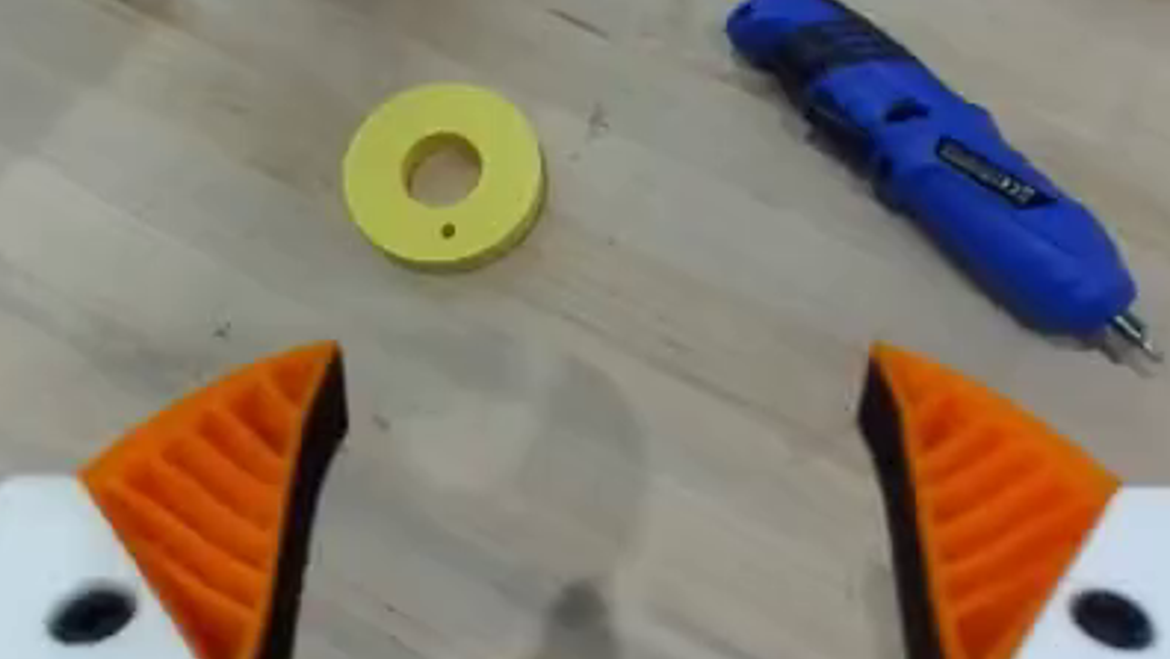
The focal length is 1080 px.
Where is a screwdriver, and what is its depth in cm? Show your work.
Location: (1029, 243)
Edges: (917, 219), (997, 128)
Size in the image = √((997 - 917)² + (219 - 128)²) = 121 px
Real size ≈ 4.8 cm
Depth = focal length · real size / size in the image = 1080 · 4.8 / 121 = 42.8 cm
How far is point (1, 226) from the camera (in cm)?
50.6
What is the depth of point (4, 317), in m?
0.49
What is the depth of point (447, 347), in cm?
47.0
